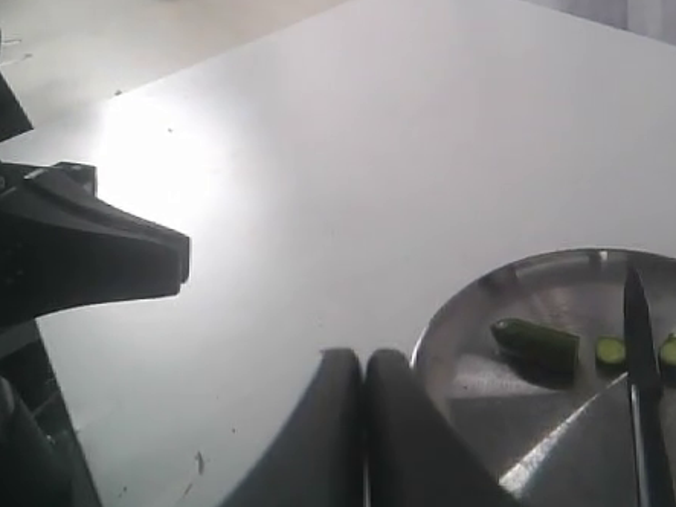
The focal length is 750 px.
Estimate how far from the lens the surface at (228, 5) is.
=> 132.4 centimetres
What distance separates the surface at (283, 190) from the camera?
=> 80.0 centimetres
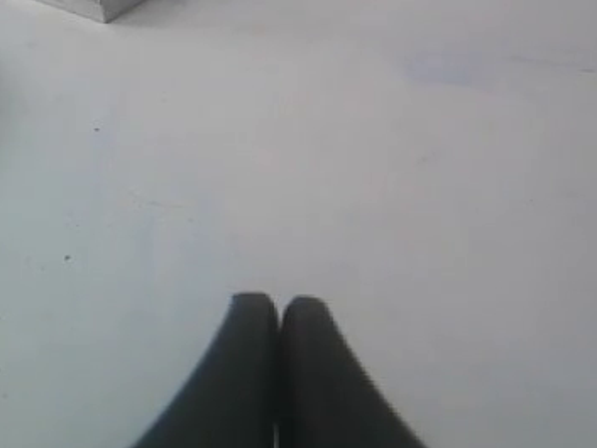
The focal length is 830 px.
Estimate how far from the lens the surface at (278, 202) is.
=> 36.9 centimetres
What distance separates the surface at (191, 254) from the camera?
=> 34.6 centimetres
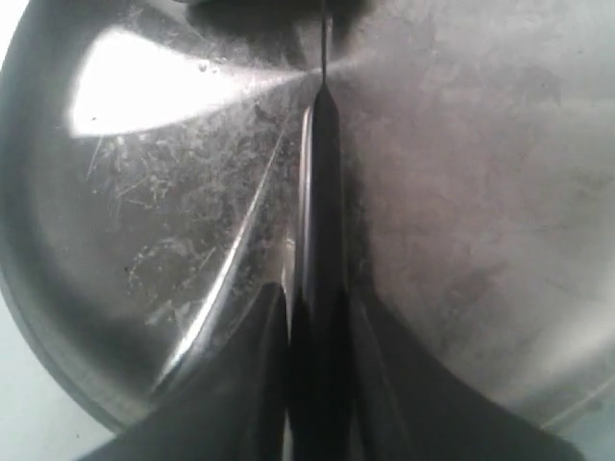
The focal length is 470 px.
Estimate how far from the lens the surface at (283, 313) is.
=> 10.2 centimetres
What distance separates the surface at (378, 379) from the camera?
=> 7.7 centimetres
